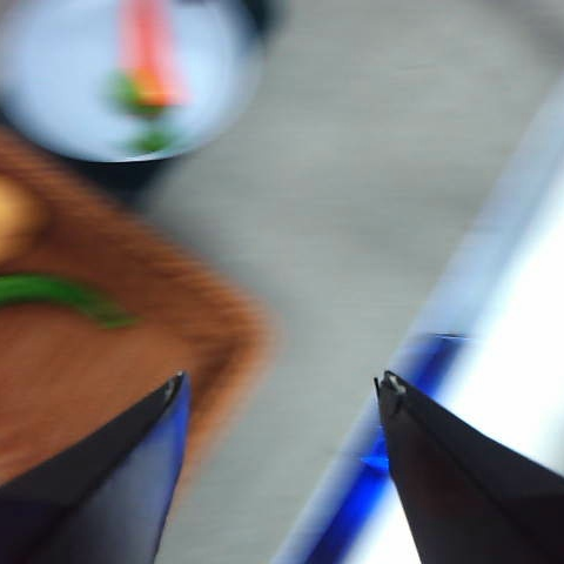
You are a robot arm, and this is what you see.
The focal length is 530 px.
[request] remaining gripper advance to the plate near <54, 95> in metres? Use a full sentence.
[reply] Only counting the approach direction, the plate near <54, 95> is forward of the fingertip plane by 0.377 metres.
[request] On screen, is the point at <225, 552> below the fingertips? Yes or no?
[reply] Yes.
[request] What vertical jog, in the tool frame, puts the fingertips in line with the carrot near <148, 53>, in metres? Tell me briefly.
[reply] You'd move 0.096 metres up.
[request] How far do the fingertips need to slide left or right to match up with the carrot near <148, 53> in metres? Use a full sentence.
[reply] The lateral shift required before the jaws line up with the carrot near <148, 53> is 0.123 metres to the left.
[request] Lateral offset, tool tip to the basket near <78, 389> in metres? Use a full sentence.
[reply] Seen from the wrist camera, the basket near <78, 389> is offset from the fingertips by 0.153 metres to the left.
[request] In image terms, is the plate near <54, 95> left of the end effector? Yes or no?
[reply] Yes.
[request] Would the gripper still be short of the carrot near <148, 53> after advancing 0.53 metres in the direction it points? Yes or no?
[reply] No.
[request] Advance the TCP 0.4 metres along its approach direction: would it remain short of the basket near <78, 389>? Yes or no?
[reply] No.
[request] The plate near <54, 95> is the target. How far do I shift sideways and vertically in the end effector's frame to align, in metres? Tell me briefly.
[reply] It's 0.199 metres to the left and 0.061 metres up.
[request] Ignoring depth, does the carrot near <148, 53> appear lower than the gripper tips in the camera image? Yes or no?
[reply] No.
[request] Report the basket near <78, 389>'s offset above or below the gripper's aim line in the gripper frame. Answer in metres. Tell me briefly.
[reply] The gripper should go 0.142 metres down.
